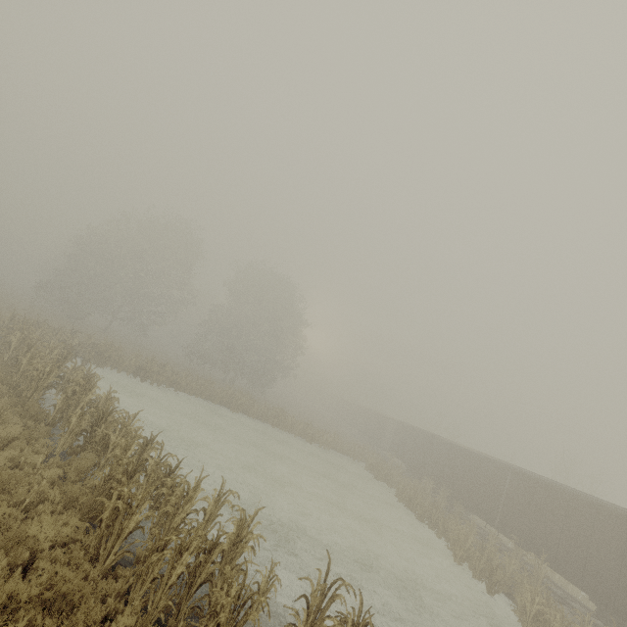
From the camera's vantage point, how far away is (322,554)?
1116 cm

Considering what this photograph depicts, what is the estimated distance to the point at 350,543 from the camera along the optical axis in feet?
43.6

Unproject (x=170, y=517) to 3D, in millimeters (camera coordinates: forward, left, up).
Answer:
(7348, 3341, -4787)

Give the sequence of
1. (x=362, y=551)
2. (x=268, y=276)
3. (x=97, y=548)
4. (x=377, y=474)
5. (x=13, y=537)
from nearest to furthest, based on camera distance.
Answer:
(x=13, y=537)
(x=97, y=548)
(x=362, y=551)
(x=377, y=474)
(x=268, y=276)

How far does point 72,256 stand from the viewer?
35.0 meters

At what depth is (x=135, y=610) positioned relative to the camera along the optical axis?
5.27 m

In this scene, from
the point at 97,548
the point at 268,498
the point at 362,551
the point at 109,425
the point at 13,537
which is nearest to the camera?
the point at 13,537

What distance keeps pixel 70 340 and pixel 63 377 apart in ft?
28.5

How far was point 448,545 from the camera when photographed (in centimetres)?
1745

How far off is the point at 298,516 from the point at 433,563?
751 centimetres

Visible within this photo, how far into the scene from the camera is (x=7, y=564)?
524 cm

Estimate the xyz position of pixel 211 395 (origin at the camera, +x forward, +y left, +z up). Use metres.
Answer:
(29.61, 9.67, -7.73)

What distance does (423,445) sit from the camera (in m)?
29.7

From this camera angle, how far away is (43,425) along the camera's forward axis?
10.2 meters

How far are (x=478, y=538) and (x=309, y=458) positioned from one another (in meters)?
12.8

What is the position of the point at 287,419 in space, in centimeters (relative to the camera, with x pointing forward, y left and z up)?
(3088, 256, -1047)

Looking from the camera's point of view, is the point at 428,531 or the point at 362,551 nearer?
the point at 362,551

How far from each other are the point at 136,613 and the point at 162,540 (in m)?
1.20

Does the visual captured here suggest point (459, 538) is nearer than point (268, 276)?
Yes

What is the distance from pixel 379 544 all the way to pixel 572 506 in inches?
374

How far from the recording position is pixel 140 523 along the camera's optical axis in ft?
27.0

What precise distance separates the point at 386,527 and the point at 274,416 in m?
15.3
